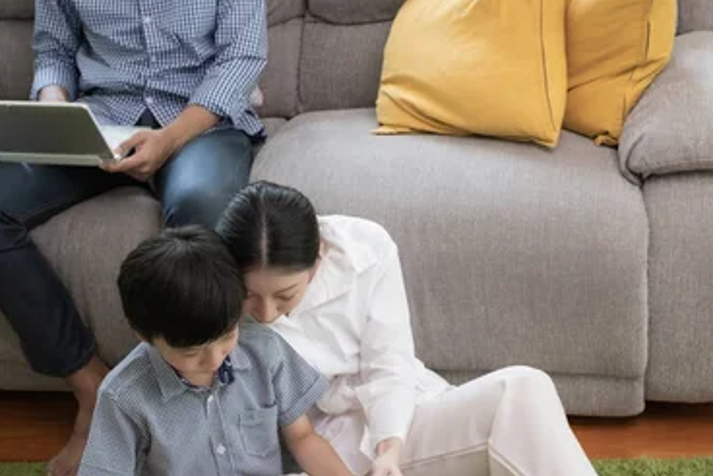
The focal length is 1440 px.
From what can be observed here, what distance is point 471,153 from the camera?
262cm

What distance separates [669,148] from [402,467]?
732 mm

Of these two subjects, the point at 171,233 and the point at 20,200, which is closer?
the point at 171,233

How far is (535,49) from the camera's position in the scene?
2.65m

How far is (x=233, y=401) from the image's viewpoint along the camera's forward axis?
6.67ft

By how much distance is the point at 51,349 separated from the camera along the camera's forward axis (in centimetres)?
253

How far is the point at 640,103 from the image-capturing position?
8.59 feet

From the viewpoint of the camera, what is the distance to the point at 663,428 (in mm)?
2586

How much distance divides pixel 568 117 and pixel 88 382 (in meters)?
1.01

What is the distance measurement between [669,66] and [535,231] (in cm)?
49

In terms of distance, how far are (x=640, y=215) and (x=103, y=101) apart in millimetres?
1041

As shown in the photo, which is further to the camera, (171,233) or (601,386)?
(601,386)

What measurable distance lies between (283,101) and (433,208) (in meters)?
0.63

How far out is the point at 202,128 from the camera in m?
2.64

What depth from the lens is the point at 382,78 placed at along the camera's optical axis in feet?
9.27

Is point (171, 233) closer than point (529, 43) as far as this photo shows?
Yes

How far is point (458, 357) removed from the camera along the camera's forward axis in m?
2.55

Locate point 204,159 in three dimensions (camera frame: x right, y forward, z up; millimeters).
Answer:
(-271, 2575, 140)

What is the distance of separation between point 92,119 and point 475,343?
2.51ft

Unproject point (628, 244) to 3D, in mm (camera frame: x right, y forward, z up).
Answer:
(456, 2415, -11)

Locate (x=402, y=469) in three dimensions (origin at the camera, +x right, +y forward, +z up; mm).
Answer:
(69, 2185, -349)
